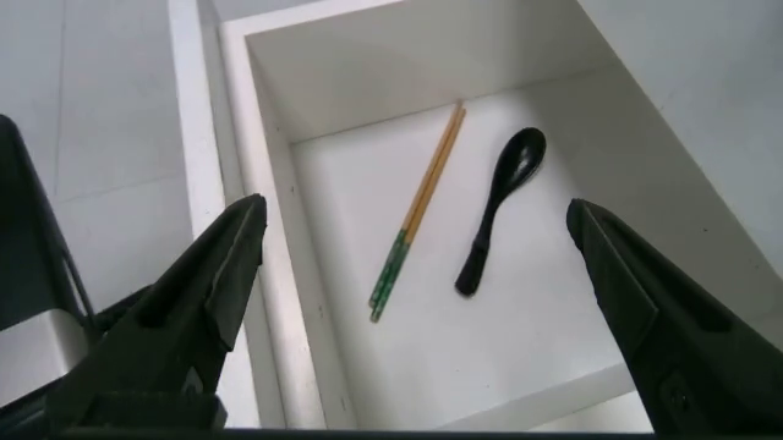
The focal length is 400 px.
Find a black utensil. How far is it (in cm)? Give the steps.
Position in the image: (520, 158)
Edge pixels: (455, 287), (535, 129)
Size in pixels = sqrt((535 - 455)^2 + (287 - 129)^2) = 177 px
Real size: about 16.9 cm
Depth = focal length * real size / size in pixels = 400 * 16.9 / 177 = 38.2 cm
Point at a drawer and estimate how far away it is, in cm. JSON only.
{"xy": [322, 83], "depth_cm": 35.6}
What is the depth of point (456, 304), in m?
0.34
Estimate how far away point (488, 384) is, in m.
0.31
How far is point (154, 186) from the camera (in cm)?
83.0
